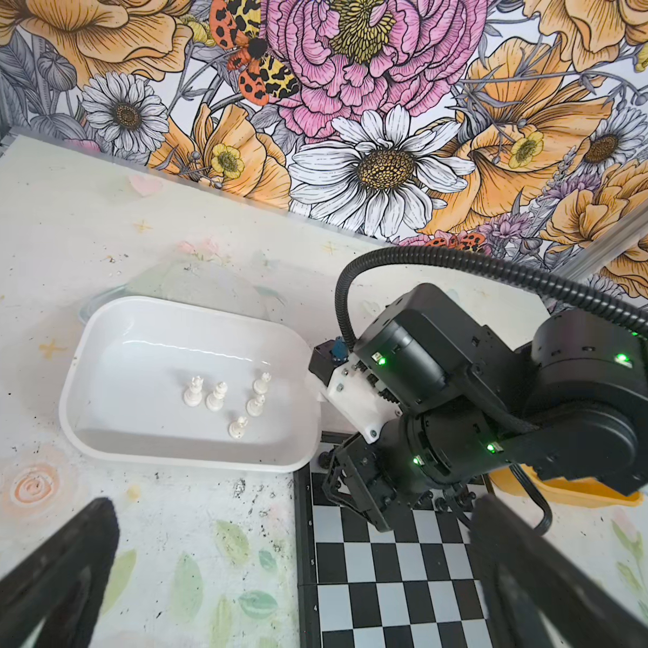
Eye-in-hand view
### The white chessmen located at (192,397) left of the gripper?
yep

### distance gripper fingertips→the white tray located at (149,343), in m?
~0.381m

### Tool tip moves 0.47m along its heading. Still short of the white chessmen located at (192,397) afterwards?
nope

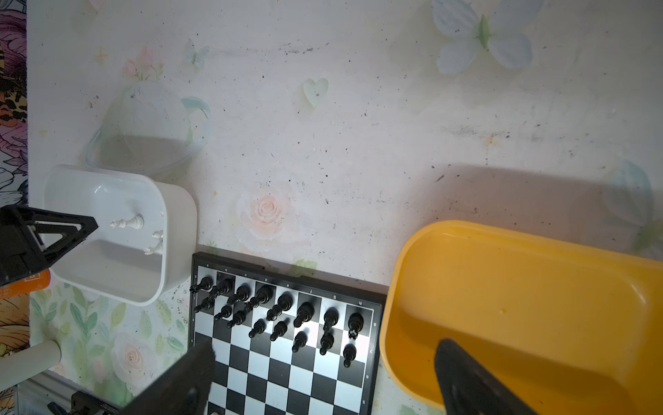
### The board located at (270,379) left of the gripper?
yep

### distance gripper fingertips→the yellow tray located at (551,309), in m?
~0.277m

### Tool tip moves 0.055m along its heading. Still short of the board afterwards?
yep

